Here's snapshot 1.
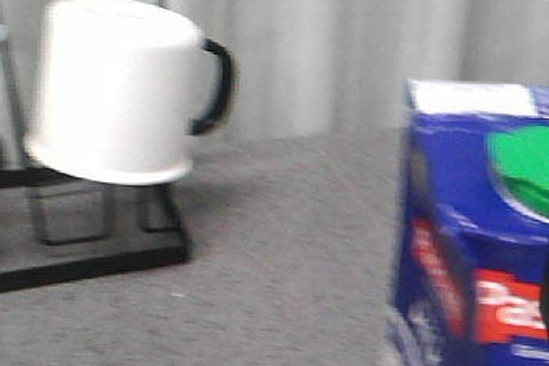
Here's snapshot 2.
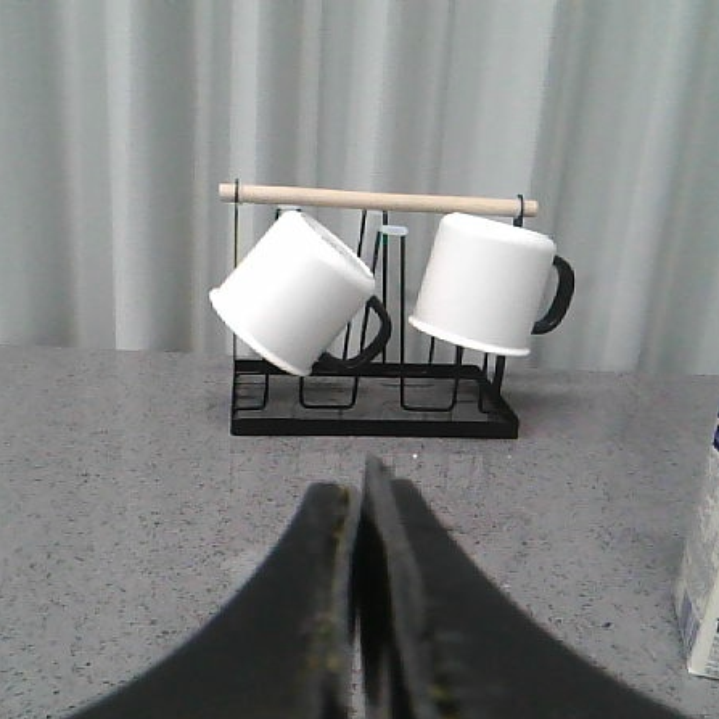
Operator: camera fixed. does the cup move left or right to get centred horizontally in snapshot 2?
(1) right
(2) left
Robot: 2
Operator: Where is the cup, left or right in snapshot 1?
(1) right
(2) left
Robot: 2
